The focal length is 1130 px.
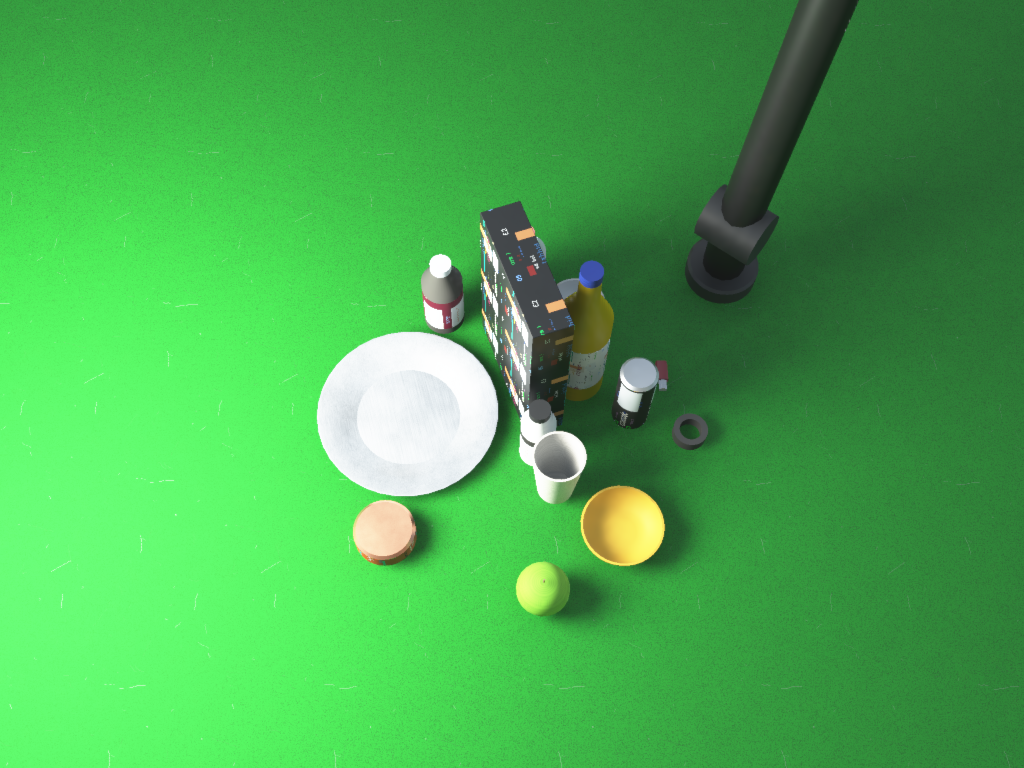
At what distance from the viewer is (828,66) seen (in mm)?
1359

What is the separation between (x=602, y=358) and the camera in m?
1.565

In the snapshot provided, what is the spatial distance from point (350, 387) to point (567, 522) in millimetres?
373

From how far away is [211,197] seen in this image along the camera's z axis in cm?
181.0

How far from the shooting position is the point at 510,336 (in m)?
1.509

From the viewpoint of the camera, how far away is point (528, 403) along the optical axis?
1.534 meters

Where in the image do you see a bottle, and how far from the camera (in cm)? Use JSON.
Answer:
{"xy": [588, 333], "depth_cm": 148.5}

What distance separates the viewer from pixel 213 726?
4.767 feet

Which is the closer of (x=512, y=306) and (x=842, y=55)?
(x=512, y=306)

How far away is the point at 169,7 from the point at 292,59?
0.829 feet

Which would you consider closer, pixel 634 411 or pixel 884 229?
pixel 634 411

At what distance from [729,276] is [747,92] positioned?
0.401 metres

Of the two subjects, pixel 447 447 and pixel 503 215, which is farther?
pixel 447 447

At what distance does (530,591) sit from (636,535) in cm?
18.6

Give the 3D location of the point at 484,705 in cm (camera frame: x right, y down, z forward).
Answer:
(-3.6, 41.7, 146.9)

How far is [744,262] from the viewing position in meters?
1.622

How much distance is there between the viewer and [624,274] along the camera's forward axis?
5.764ft

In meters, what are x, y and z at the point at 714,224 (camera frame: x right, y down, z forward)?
(0.288, -0.227, 1.608)
